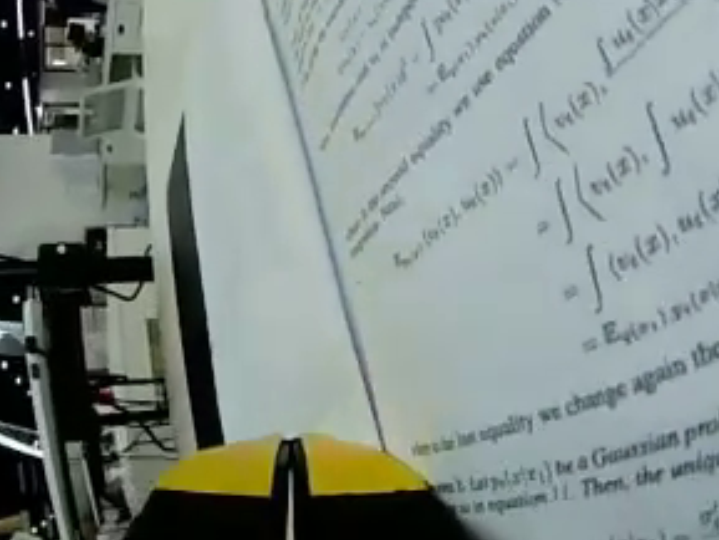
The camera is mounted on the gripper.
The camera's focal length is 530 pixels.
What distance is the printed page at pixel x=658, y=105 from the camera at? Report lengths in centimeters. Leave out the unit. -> 4.5
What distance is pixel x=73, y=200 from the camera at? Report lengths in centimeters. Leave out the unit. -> 383.8
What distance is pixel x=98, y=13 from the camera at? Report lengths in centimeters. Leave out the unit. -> 372.3
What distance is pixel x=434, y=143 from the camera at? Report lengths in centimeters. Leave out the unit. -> 8.0
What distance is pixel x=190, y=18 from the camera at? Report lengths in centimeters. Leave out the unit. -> 31.8
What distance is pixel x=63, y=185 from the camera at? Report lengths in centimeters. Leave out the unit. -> 382.2
